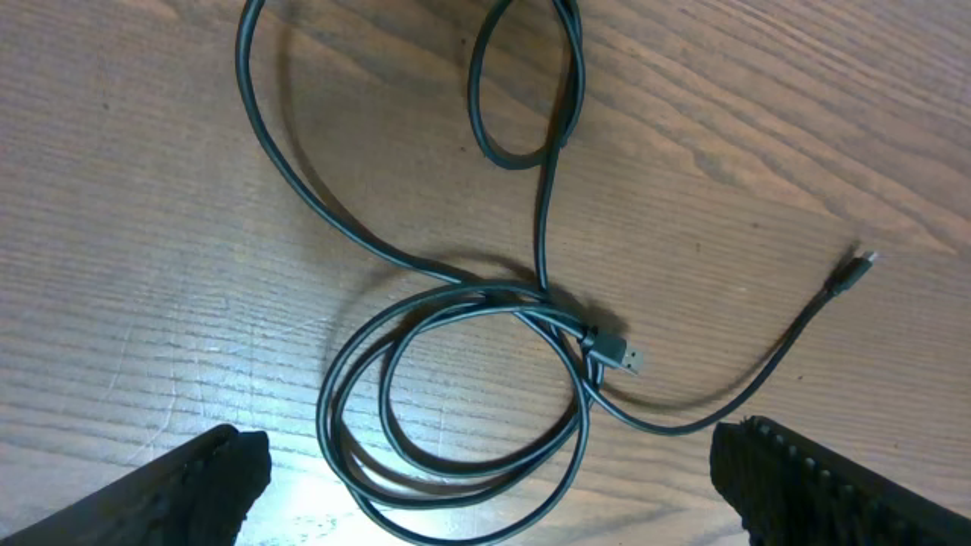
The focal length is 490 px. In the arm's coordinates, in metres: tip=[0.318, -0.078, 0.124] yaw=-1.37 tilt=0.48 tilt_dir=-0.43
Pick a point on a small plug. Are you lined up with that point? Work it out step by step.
Small plug: at (851, 272)
Where the gripper would land: (400, 326)
Offset right in the image ≈ 0.262 m
Offset up in the image ≈ 0.022 m
Image right, in the arm's axes = (cos(yaw), sin(yaw)) = (cos(-1.37), sin(-1.37)) = (0.199, -0.980)
Image up, in the arm's axes = (-sin(yaw), cos(yaw)) = (0.980, 0.199)
Move = offset right * image right + offset up * image up = 0.262 * (0.199, -0.980) + 0.022 * (0.980, 0.199) = (0.074, -0.252) m
Target = tip + move = (0.318, -0.078) + (0.074, -0.252) = (0.392, -0.330) m
Length of the move = sqrt(0.074^2 + (-0.252)^2) = 0.263 m
Lined up (within 0.02 m)? 0.263 >= 0.02, so no
